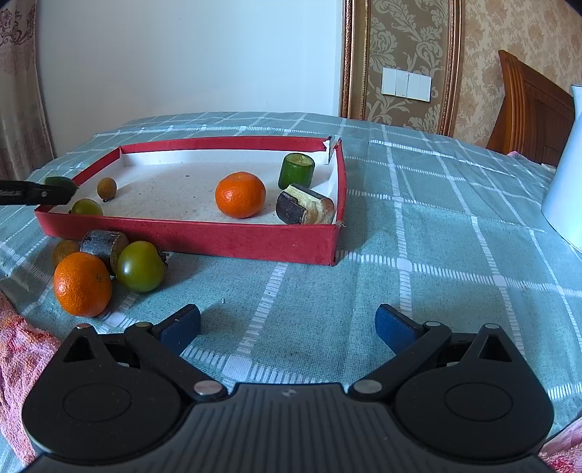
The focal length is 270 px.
What's the distance from my viewpoint to the spot at <499, 279>?
a: 17.6cm
b: 33.7cm
a
Next: the spot at <149, 264> or the spot at <153, 37>, which is closer to the camera?
a: the spot at <153, 37>
b: the spot at <149, 264>
b
At what distance from the camera does the spot at <142, 75> appear?
a: 43.2cm
b: 73.3cm
b
What depth does the camera see the spot at <68, 287> at?
a: 7.3cm
b: 12.2cm
c: 33.8cm
d: 20.3cm
b
